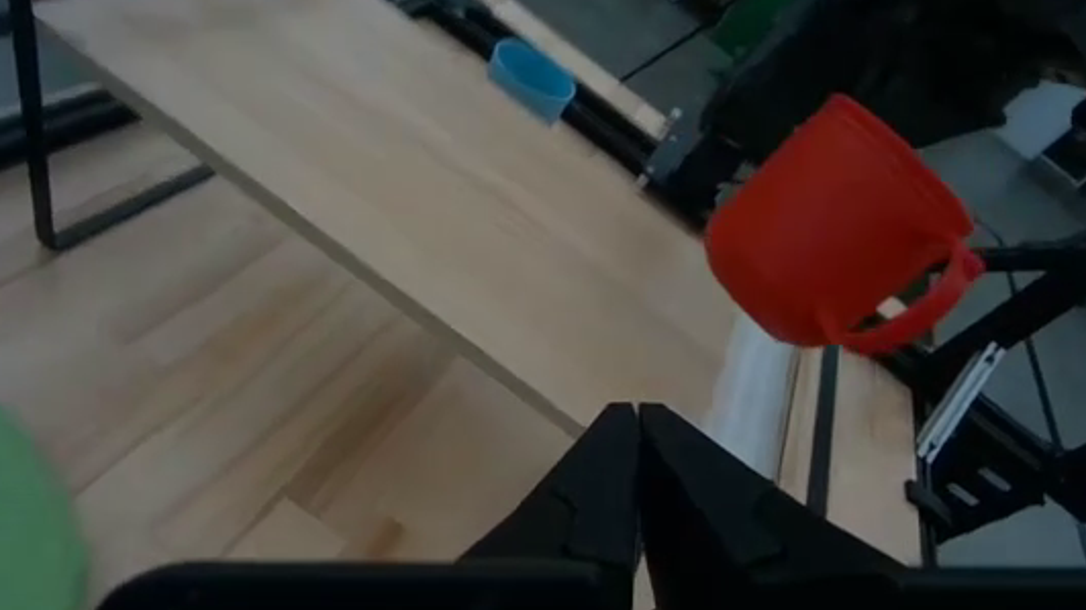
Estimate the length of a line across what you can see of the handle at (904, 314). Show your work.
True size ≈ 5.6 cm
Opposite edges: (856, 351), (978, 259)
Apparent size = √((978 - 856)² + (351 - 259)²) = 153 px
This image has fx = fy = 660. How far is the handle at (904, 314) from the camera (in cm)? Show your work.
Depth = focal length · true size / apparent size = 660 · 5.6 / 153 = 24.2 cm
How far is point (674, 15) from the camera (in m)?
3.817
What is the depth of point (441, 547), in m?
0.381
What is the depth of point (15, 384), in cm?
32.2
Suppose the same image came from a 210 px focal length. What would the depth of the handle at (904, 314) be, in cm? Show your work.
Depth = focal length · true size / apparent size = 210 · 5.6 / 153 = 7.7 cm
